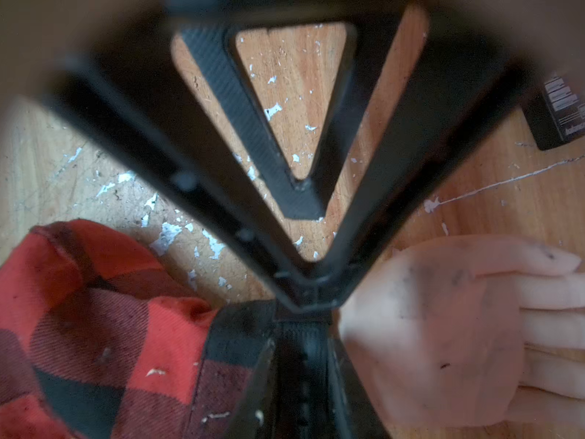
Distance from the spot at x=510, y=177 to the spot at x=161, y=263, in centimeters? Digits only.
27.5
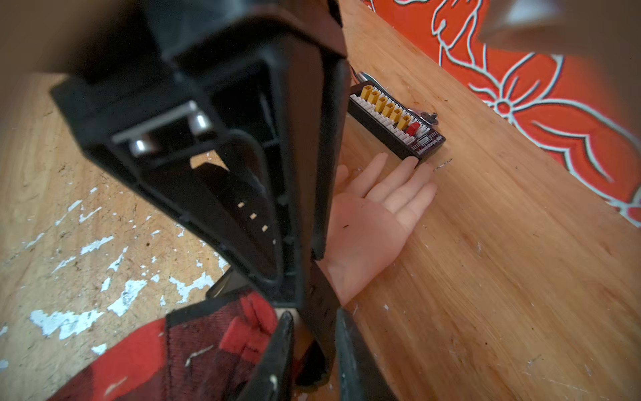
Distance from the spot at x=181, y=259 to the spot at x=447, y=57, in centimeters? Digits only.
61.8
